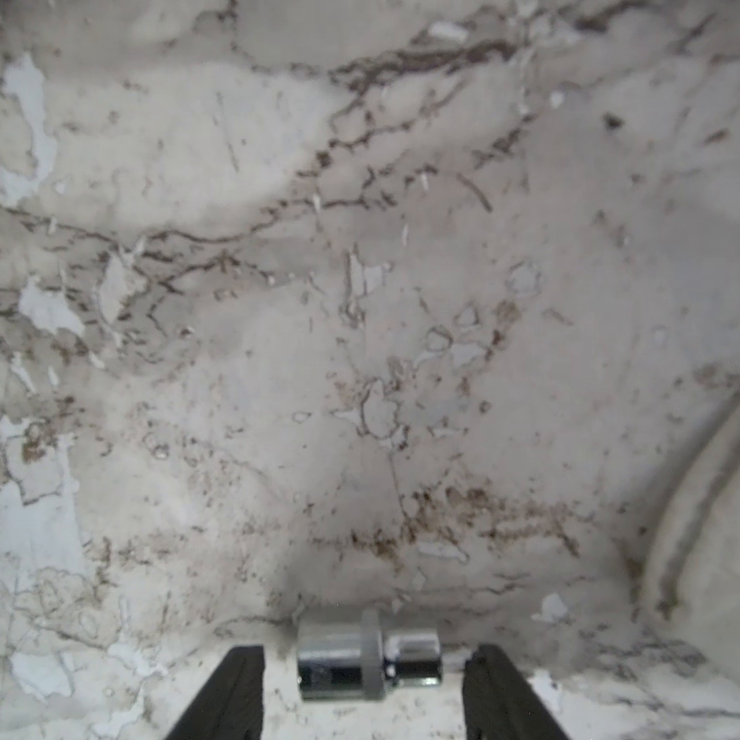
in-plane offset from the gripper axis to the stepped socket @ x=364, y=666 - 0.2 cm right, then 0.4 cm up
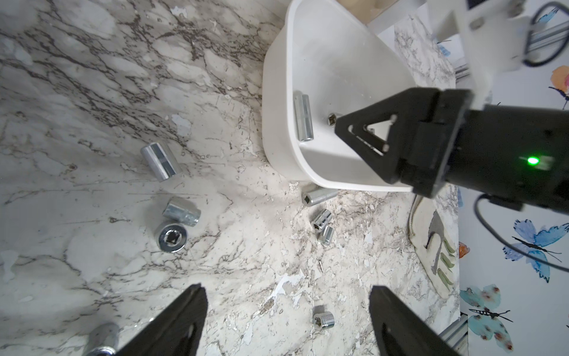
in-plane offset from the gripper axis to the fat socket @ x=161, y=161 - 9.0 cm left, then 3.6 cm up
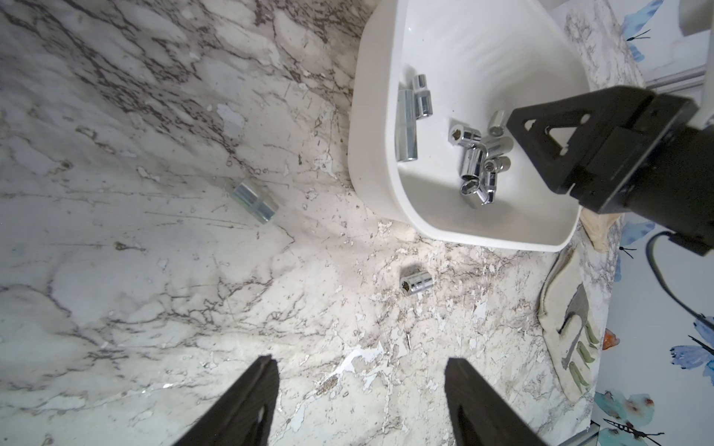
in-plane offset from the gripper axis to the matt silver socket @ x=255, y=202 - 5.9 cm left, then 3.6 cm up
